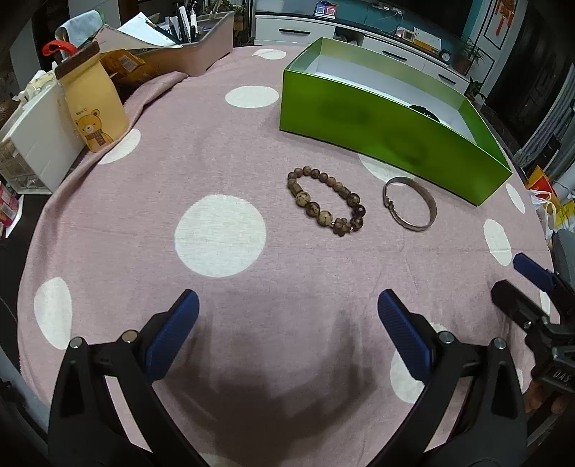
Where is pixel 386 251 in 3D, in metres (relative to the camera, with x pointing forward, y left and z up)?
(0.167, -0.080, -0.020)

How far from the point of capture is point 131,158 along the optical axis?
0.622 ft

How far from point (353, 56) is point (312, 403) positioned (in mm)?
434

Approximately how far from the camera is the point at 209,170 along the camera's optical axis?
188mm

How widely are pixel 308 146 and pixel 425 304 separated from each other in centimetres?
18.5

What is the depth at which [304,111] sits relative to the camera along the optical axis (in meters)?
0.194

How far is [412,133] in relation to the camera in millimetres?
173

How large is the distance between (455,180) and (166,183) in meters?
0.303

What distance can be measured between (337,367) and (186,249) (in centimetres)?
13.6

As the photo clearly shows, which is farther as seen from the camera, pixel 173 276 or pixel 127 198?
pixel 127 198

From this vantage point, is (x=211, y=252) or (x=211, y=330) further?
(x=211, y=252)

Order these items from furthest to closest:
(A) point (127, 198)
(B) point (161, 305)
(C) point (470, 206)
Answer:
1. (C) point (470, 206)
2. (A) point (127, 198)
3. (B) point (161, 305)

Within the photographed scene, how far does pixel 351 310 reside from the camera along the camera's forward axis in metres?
0.142

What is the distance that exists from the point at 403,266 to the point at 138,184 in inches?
9.84

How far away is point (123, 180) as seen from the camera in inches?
6.91

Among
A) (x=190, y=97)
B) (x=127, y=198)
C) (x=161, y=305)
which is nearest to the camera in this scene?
(x=161, y=305)

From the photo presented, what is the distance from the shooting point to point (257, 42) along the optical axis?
124.4cm

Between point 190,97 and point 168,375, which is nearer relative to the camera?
point 168,375

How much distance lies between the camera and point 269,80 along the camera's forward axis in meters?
0.286

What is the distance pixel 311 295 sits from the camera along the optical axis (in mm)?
145

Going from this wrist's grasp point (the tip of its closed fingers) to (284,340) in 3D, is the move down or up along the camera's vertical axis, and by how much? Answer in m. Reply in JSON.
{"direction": "down", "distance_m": 0.038}

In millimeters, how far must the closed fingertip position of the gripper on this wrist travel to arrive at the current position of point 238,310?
38

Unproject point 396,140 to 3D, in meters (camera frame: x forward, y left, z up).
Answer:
(0.188, -0.108, 0.086)

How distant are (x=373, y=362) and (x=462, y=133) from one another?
14.35 inches

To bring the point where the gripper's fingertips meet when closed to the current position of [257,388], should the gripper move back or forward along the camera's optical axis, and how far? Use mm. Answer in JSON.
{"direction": "back", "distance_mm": 19}

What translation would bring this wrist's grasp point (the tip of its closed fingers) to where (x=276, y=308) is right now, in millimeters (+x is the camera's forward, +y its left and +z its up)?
(9, 7, -19)

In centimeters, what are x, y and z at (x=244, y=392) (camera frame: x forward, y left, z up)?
(10.9, 2.7, -10.5)
